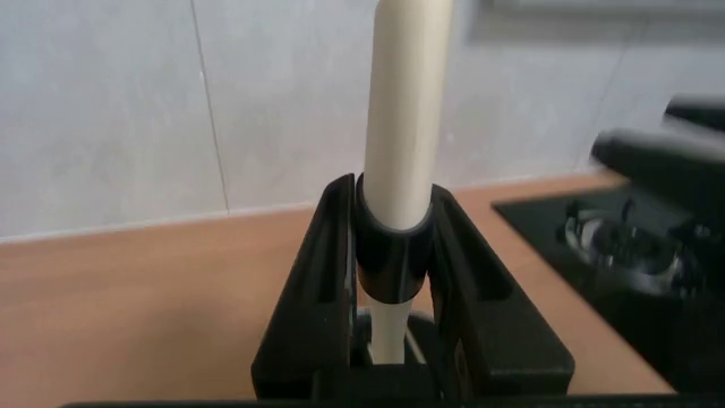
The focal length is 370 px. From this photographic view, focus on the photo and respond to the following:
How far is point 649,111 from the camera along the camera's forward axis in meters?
0.860

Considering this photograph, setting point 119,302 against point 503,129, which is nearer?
point 119,302

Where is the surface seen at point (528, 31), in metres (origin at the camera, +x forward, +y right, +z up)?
(0.628, 0.290, 0.302)

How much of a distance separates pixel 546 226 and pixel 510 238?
0.307ft

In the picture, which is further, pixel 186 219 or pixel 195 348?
pixel 186 219

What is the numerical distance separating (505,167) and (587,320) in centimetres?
41.4

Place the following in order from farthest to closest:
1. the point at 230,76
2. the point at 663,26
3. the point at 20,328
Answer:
the point at 663,26 > the point at 230,76 > the point at 20,328

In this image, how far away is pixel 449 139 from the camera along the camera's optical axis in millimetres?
714

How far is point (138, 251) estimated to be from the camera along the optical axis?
0.532 metres

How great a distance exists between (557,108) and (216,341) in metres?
0.757

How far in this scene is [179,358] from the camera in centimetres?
40.5

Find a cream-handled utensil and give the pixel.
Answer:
[403,102]

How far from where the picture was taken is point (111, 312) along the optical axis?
44.3cm

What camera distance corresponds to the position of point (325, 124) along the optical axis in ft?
2.026

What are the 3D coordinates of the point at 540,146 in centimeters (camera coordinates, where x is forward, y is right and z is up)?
(81.2, 40.1, 13.3)

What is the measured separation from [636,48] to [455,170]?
429 millimetres

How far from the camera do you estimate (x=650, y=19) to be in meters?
0.688

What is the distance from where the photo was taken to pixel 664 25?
2.336 feet
